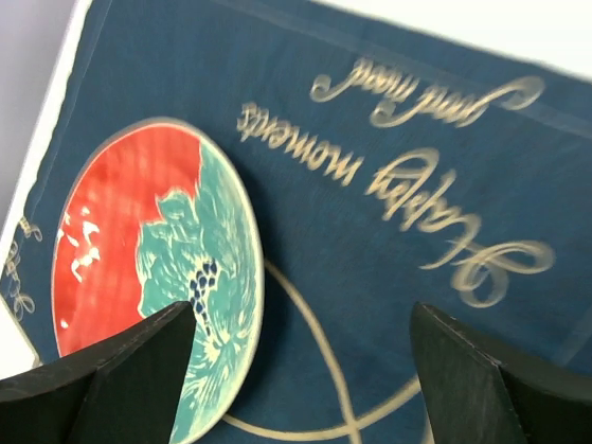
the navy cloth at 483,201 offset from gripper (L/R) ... 3.2 inches to the right
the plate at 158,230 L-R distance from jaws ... 3.9 inches to the left
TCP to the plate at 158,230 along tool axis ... 4.8 inches
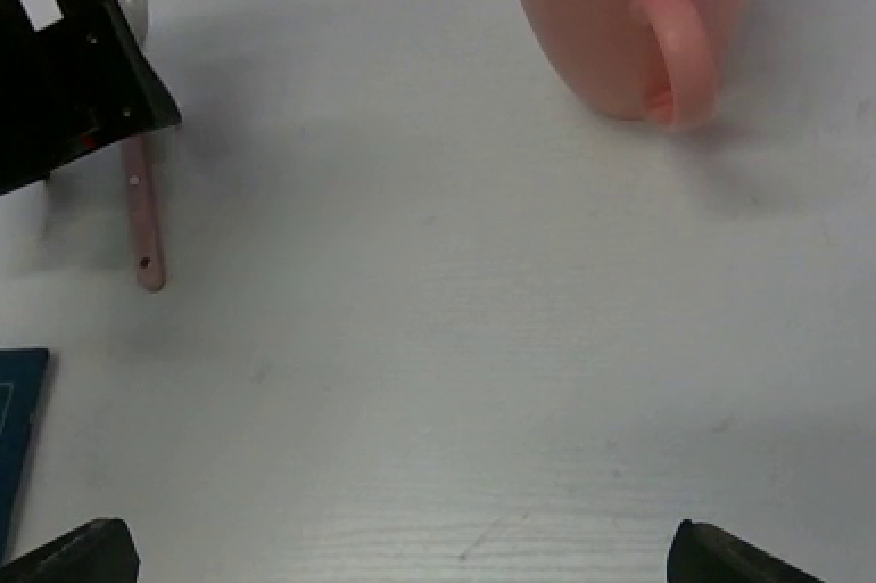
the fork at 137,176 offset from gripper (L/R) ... 5.0 inches to the left
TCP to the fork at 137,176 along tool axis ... 11.2 inches
